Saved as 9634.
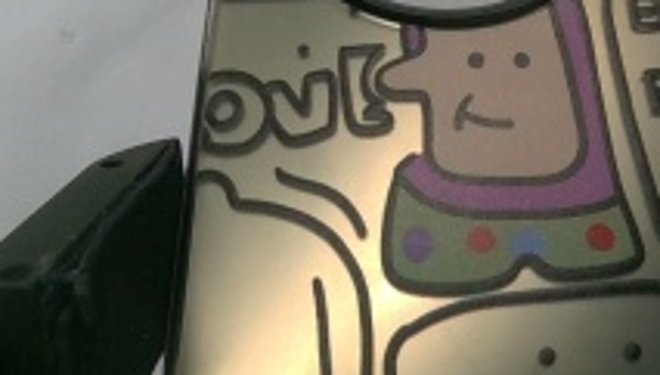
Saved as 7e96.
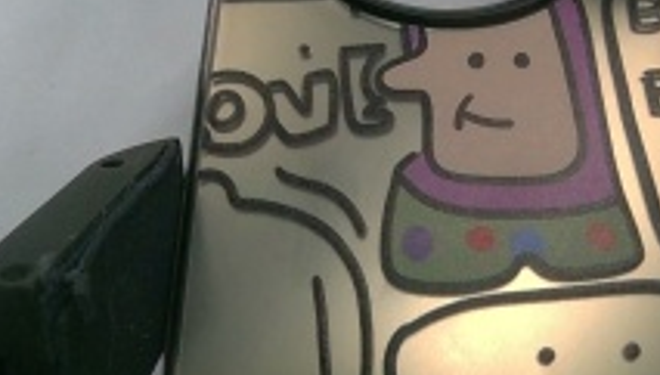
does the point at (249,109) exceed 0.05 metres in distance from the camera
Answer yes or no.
Yes.
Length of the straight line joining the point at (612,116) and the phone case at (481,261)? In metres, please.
Approximately 0.029 metres.
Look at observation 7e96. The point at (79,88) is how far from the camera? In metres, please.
Approximately 0.162 metres.
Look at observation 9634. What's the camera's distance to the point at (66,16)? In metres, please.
Approximately 0.198 metres.
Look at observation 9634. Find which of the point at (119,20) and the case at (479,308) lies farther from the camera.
The point at (119,20).
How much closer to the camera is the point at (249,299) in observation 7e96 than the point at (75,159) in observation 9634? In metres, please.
0.090 metres.
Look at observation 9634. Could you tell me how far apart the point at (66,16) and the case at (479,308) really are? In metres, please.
Approximately 0.165 metres.
